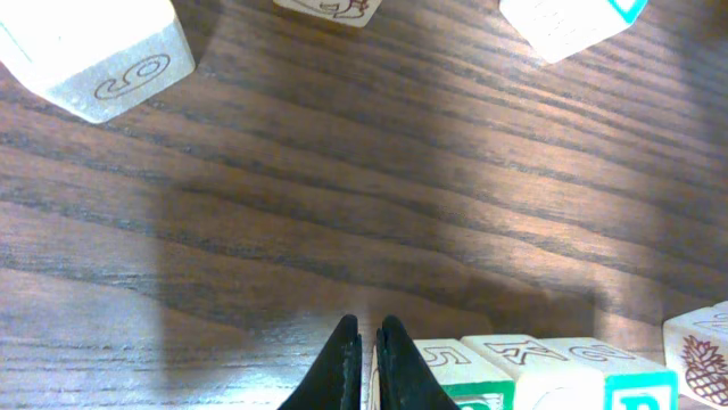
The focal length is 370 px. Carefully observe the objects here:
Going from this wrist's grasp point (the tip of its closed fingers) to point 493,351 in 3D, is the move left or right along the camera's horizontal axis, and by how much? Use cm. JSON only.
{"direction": "right", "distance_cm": 3.9}

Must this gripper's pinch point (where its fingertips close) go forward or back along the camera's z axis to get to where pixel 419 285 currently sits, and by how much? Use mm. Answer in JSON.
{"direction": "forward", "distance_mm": 25}

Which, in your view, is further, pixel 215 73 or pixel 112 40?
pixel 215 73

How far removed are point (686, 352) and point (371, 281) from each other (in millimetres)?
133

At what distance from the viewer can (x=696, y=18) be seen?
157 mm

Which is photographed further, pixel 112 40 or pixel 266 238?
pixel 266 238

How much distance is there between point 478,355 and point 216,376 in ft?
0.248

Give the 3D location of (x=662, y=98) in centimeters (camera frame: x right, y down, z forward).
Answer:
(12.2, -4.4, 15.2)

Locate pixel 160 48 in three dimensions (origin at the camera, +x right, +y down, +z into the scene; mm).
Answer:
(-44, -33, 78)

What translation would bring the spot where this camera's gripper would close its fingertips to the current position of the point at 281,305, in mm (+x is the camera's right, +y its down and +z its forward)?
(-24, -5, 12)

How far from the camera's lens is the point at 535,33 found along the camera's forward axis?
127 mm

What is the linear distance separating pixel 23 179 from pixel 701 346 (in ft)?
0.739

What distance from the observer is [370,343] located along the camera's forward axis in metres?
0.115

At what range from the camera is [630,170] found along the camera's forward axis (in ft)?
0.481

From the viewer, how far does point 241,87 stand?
10.4 cm

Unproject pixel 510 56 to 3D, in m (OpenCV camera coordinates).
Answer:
(0.050, -0.052, 0.130)

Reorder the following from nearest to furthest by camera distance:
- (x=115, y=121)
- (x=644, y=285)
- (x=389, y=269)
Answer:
1. (x=115, y=121)
2. (x=389, y=269)
3. (x=644, y=285)

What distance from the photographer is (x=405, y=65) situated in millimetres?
118

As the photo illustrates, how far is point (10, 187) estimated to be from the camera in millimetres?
88

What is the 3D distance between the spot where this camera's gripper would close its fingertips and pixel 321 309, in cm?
2.0

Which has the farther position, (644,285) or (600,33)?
(644,285)

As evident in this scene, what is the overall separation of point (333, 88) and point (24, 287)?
0.311ft

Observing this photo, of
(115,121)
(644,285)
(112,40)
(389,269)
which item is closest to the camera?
(112,40)

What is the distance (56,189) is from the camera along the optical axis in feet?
0.298

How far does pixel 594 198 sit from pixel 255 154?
4.93 inches

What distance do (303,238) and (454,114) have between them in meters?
0.064

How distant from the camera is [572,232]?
13.8cm
